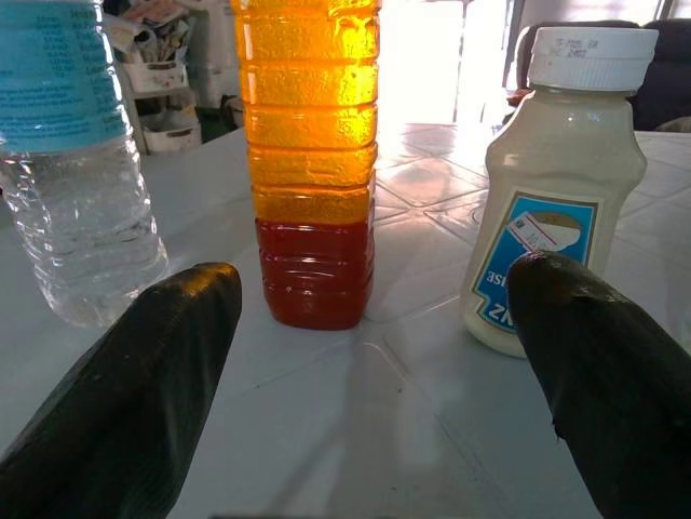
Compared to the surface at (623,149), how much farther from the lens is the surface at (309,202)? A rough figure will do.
3 centimeters
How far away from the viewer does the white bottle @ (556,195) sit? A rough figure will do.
17 centimeters
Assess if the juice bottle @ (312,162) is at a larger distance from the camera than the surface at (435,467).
Yes
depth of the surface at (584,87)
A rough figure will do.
15 centimeters
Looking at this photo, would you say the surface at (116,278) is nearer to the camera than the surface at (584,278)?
No
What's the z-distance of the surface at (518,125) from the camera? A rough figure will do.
17 centimeters
